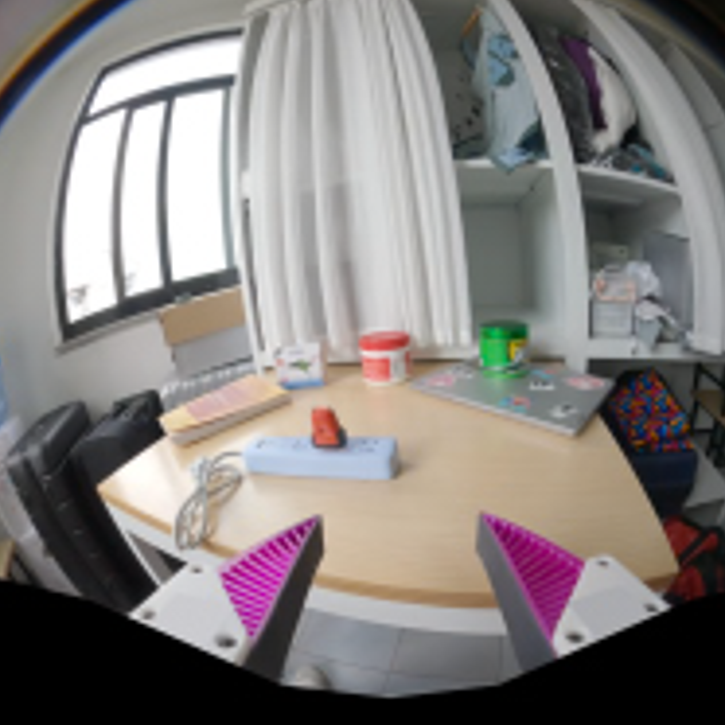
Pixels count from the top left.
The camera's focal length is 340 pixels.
Pixel <524, 146> sits 24 inches from the camera.
In this image, the depth of pixel <173, 263> is roughly 50 inches.
The depth of pixel <610, 528> is 8 inches.
In terms of distance to the camera, between pixel <652, 263> and pixel <411, 461> the larger belongs to pixel <652, 263>.
In this image, the depth of pixel <481, 344> is roughly 23 inches.
The distance between the lens and pixel <177, 516> is 11 inches.
